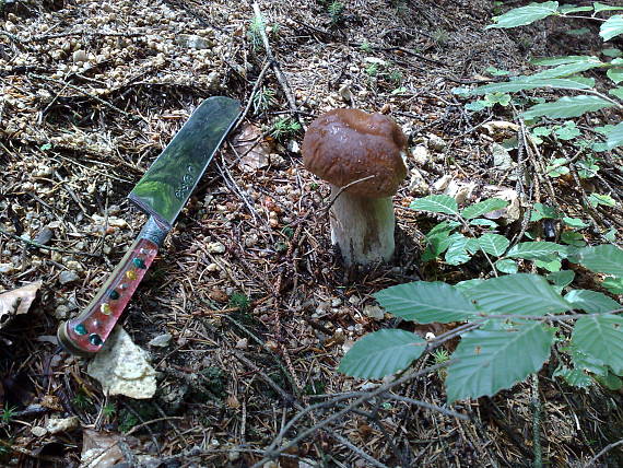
### How far does the white rock located at (122, 367) lie from the point of view of this shot? No need to be exact.
It's 38 cm away.

### How far does the mushroom lie from the point of view of this shot? No need to be exact.
It's 42 cm away.

### How far does the knife lie from the point of view of this shot? No need to be exact.
It's 47 cm away.

### How far does the knife handle lie from the point of view of this shot? No need to be exact.
It's 40 cm away.

### How far does the surface at (254, 33) lie from the point of view of this shot? No need to be exact.
It's 67 cm away.

